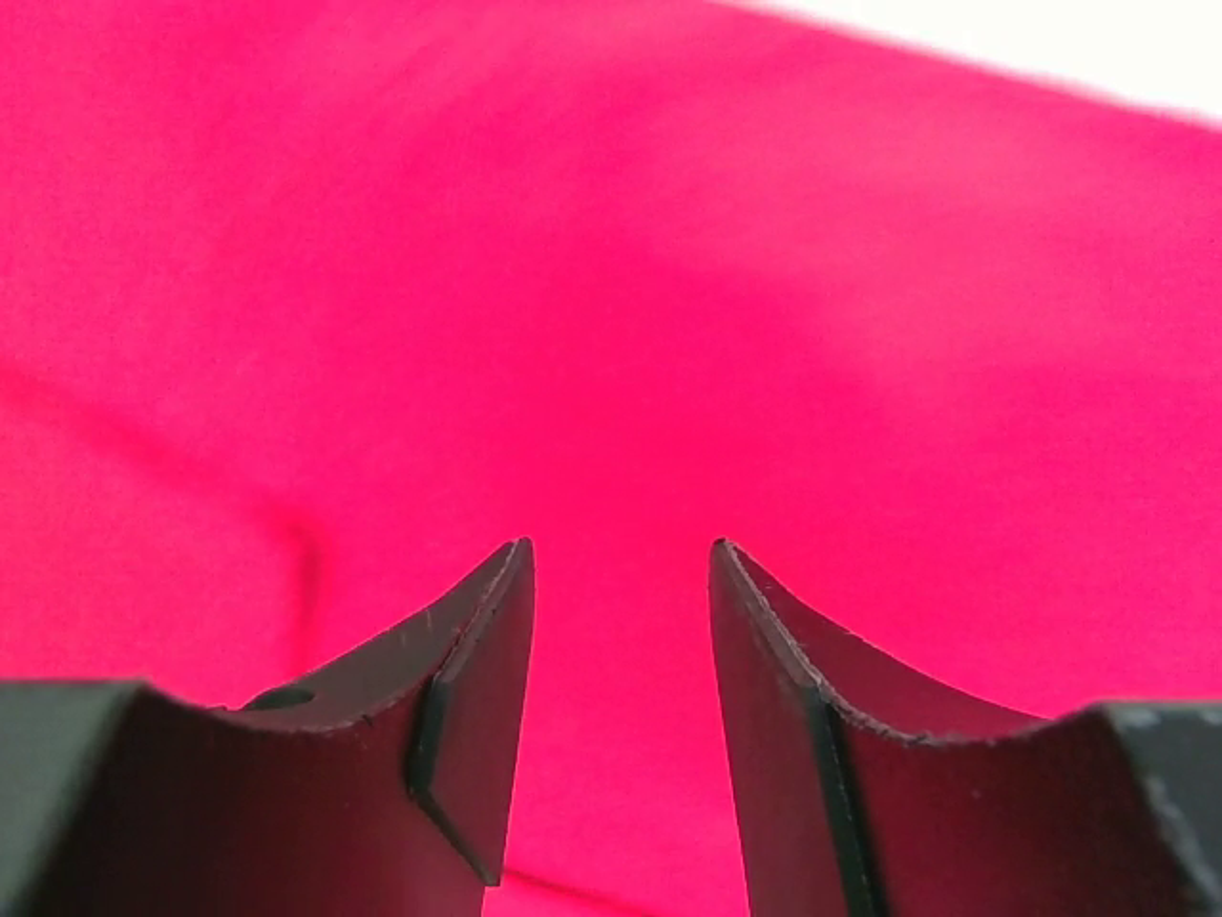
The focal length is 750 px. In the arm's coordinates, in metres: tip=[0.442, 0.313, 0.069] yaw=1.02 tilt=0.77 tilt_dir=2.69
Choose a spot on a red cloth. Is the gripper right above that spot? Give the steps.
Red cloth: pixel (409, 285)
Going straight down, the gripper lands at: (642, 516)
Error right in the image ≈ -0.062 m
Error up in the image ≈ 0.062 m
Image right, in the arm's axes = (cos(yaw), sin(yaw)) = (cos(1.02), sin(1.02)) = (0.523, 0.852)
Image up, in the arm's axes = (-sin(yaw), cos(yaw)) = (-0.852, 0.523)
Move = error right × image right + error up × image up = -0.062 × (0.523, 0.852) + 0.062 × (-0.852, 0.523) = (-0.085, -0.020) m
Goal = tip + move = (0.442, 0.313) + (-0.085, -0.020) = (0.357, 0.293) m
Length of the move = √((-0.085)² + (-0.020)²) = 0.087 m
Lined up (within 0.02 m)? 0.087 ≥ 0.02, so no
